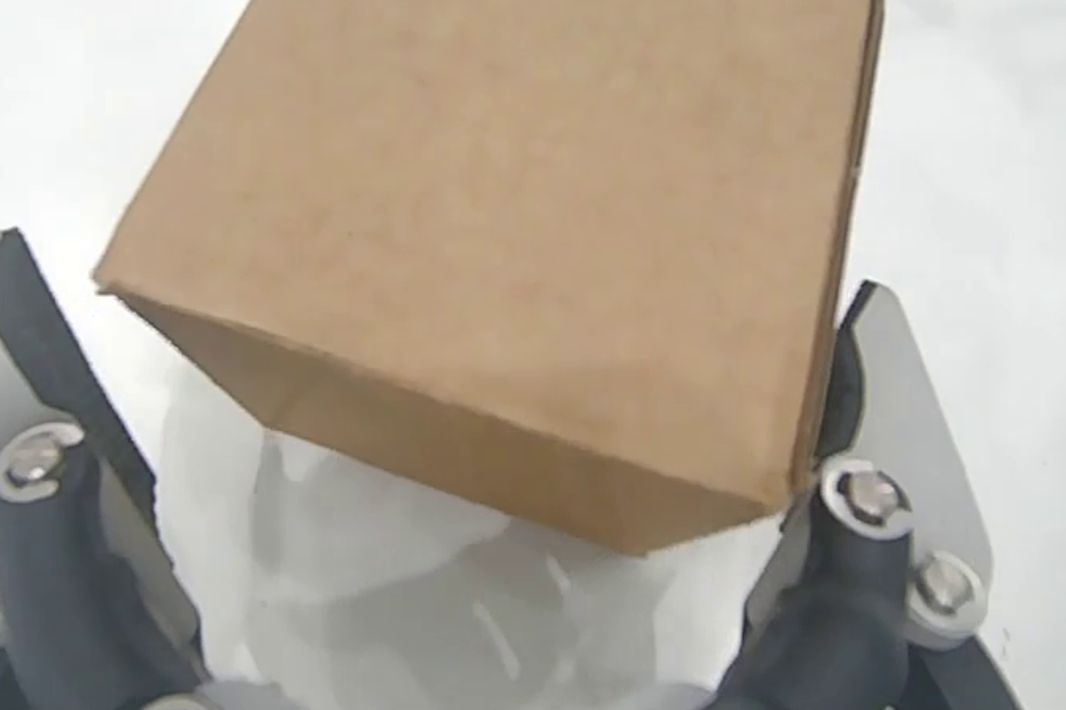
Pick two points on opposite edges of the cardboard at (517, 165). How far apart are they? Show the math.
Physical size ≈ 8.5 cm
Edge pixels: (215, 63), (839, 275)
Apparent size = √((839 − 215)² + (275 − 63)²) = 659 px
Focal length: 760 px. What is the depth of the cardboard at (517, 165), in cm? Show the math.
Distance = focal length × physical size ÷ apparent size = 760 × 8.5 ÷ 659 = 9.8 cm
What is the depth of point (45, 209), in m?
0.187
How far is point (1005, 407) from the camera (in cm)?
16.4
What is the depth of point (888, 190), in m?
0.187
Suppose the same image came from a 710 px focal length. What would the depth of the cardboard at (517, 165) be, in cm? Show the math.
Distance = focal length × physical size ÷ apparent size = 710 × 8.5 ÷ 659 = 9.2 cm
